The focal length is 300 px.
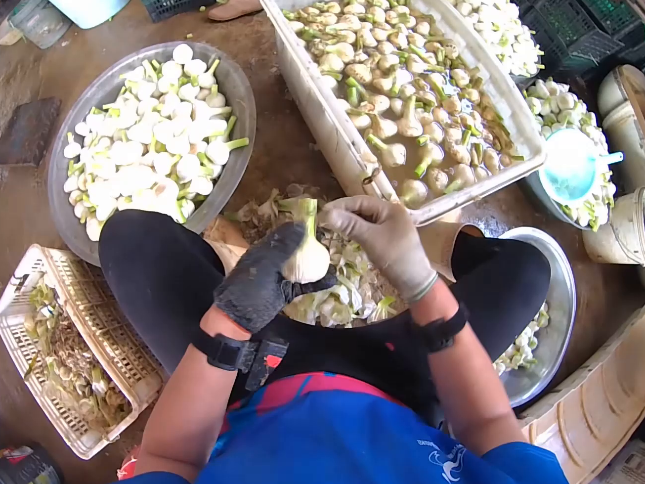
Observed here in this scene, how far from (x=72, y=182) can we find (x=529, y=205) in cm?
155.7

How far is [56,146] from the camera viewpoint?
2.091 ft

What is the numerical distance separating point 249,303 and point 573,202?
1079 millimetres

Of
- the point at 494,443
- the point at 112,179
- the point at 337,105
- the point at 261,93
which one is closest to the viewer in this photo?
the point at 494,443

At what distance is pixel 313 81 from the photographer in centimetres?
53.3

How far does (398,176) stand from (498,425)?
1.666 ft

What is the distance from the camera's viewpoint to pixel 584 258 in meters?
1.000

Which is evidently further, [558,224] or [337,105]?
[558,224]

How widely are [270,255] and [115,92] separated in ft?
2.851

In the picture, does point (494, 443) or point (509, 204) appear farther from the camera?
point (509, 204)

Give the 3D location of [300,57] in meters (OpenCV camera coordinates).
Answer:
(-0.040, -0.375, 0.528)

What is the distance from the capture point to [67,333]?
1.834 ft

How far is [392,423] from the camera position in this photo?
260mm

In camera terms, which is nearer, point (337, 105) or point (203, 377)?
point (203, 377)

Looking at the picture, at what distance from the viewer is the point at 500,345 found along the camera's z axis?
1.421 feet

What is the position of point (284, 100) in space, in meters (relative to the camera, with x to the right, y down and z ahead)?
(-0.120, -0.469, 0.918)

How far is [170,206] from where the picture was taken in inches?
23.56

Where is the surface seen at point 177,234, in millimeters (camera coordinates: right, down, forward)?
(-234, -15, 453)

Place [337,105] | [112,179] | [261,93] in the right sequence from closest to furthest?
1. [337,105]
2. [112,179]
3. [261,93]

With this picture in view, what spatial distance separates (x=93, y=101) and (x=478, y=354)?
113.1cm

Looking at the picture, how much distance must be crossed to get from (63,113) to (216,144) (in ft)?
2.864

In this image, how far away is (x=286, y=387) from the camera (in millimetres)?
335

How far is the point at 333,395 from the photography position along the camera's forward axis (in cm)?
30.9
